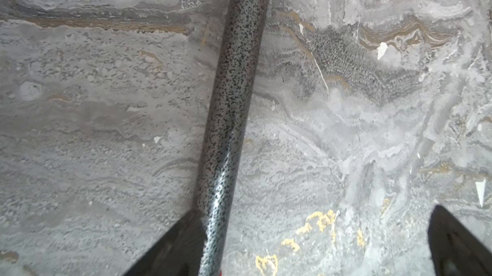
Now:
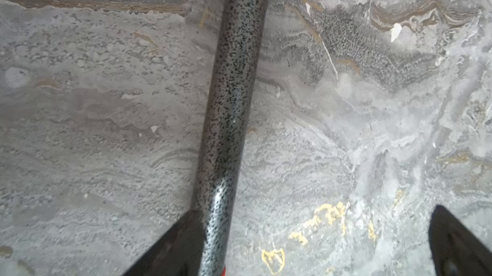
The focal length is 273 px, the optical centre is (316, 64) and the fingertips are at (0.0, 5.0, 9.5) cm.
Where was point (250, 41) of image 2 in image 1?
[248, 59]
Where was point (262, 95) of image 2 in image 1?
[258, 108]
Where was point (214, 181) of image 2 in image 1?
[212, 188]
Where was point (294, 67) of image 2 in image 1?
[288, 82]
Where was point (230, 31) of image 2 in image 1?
[230, 50]
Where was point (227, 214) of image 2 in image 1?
[224, 220]
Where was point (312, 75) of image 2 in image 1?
[304, 90]
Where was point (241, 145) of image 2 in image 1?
[238, 155]
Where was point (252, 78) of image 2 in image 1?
[249, 93]
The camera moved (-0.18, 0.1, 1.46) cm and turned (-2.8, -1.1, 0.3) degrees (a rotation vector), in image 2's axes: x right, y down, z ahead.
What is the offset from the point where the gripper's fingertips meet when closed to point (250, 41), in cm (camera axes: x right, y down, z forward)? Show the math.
In image 1: (248, 59)
Lens distortion: small
Corrected for the turn = (248, 59) rotated by (2.8, 1.1, -0.3) degrees = (253, 46)
Shift in y = 46 - 41 = 5 px, too small to triangulate
Depth by eye ≈ 13.6 cm
Right of the camera = (x - centre x) * depth / focal length = (250 - 316) * 13.6 / 273 = -3.3 cm
Down from the camera = (y - centre y) * depth / focal length = (41 - 64) * 13.6 / 273 = -1.1 cm
Offset = (right, down, depth) - fingertips = (-3.3, -1.1, 13.6) - (0.0, 5.0, 9.5) = (-3.3, -6.1, 4.1) cm
Is that point where the fingertips would close? no
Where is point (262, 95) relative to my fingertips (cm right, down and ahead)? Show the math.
In image 1: (258, 108)
Lens distortion: small
Corrected for the turn = (258, 108) rotated by (2.8, 1.1, -0.3) degrees = (264, 95)
Shift in x = 264 - 262 = 2 px, too small to triangulate
Depth by eye ≈ 16.4 cm
Right of the camera = (x - centre x) * depth / focal length = (262 - 316) * 16.4 / 273 = -3.2 cm
Down from the camera = (y - centre y) * depth / focal length = (95 - 64) * 16.4 / 273 = 1.9 cm
Offset = (right, down, depth) - fingertips = (-3.2, 1.9, 16.4) - (0.0, 5.0, 9.5) = (-3.2, -3.1, 6.9) cm
Is that point where the fingertips would close? no
